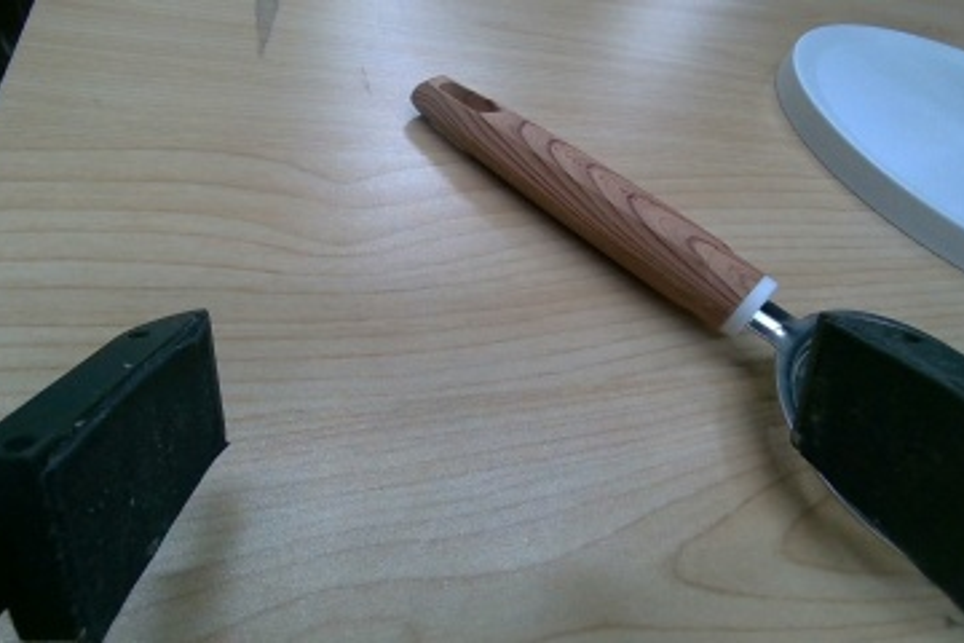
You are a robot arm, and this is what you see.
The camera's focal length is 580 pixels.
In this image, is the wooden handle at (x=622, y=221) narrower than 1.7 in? yes
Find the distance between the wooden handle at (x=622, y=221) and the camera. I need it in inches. 6.1 in
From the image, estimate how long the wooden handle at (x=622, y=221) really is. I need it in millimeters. 119 mm
